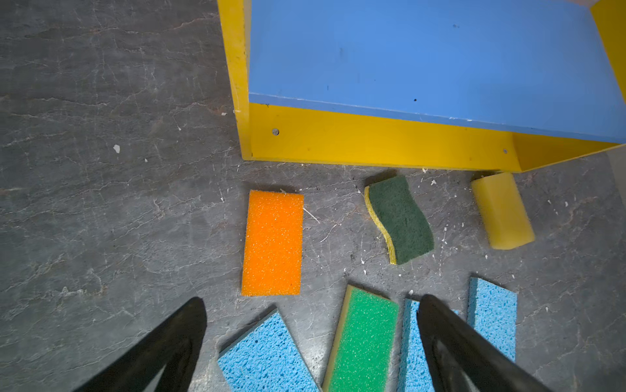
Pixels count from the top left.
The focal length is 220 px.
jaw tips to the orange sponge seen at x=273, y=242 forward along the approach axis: 5.8 in
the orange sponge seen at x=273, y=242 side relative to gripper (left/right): Left
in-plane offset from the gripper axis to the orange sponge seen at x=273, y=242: 1.9 in to the left and 3.4 in down
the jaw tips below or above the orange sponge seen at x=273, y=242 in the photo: Below
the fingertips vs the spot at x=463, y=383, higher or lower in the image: Higher
